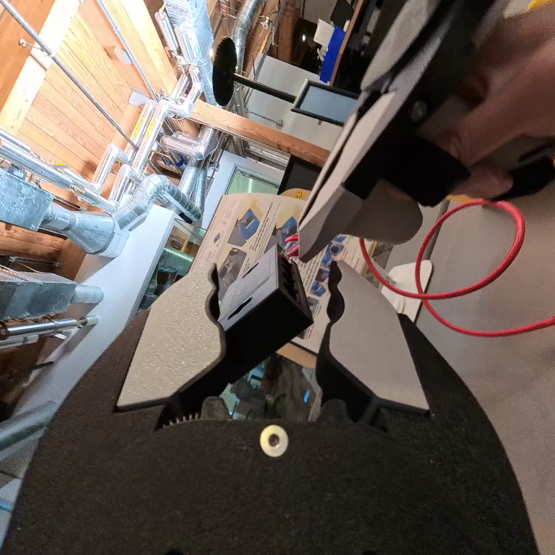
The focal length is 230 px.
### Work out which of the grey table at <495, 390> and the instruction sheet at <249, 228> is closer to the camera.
The grey table

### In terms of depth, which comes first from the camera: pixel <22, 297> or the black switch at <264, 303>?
The black switch at <264, 303>

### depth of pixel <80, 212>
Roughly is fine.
2.2 m

